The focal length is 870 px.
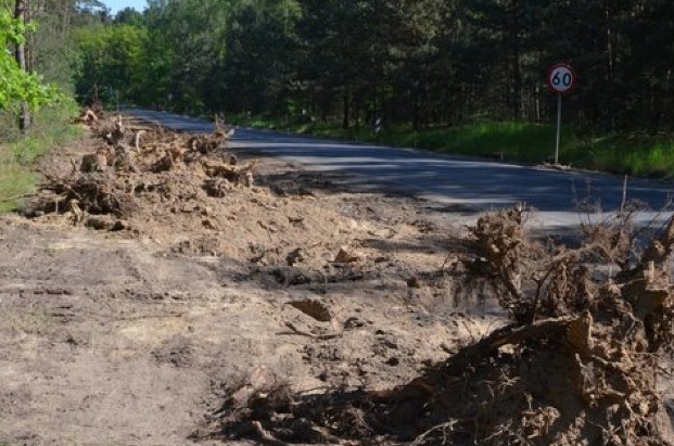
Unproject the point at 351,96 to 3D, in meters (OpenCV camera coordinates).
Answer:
(0.80, -7.19, 49.42)

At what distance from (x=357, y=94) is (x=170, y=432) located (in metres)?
43.3

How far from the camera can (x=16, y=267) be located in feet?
28.2

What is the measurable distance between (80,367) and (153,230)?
510 cm

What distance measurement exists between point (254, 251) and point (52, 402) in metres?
4.72

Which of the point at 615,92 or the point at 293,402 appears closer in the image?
the point at 293,402

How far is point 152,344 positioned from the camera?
6388 millimetres

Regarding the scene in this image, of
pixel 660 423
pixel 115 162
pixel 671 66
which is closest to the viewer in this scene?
pixel 660 423

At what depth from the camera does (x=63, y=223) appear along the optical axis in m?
11.2

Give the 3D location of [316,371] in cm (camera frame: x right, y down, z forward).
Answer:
(-13, 97, 569)

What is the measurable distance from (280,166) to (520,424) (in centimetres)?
1684

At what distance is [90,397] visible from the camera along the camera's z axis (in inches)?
209

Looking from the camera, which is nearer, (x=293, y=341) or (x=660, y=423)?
(x=660, y=423)

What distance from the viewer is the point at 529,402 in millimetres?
4221

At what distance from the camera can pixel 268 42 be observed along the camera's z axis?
68.9 metres

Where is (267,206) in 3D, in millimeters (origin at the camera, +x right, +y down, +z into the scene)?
(-972, -229, 12294)

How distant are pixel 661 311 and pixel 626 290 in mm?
231

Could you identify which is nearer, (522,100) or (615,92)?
(615,92)

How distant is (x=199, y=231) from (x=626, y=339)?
23.4 ft

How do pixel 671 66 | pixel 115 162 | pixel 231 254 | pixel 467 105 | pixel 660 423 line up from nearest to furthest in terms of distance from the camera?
pixel 660 423, pixel 231 254, pixel 115 162, pixel 671 66, pixel 467 105

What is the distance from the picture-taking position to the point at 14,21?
1195cm

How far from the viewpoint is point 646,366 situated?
14.4ft

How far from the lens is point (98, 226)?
1109 centimetres
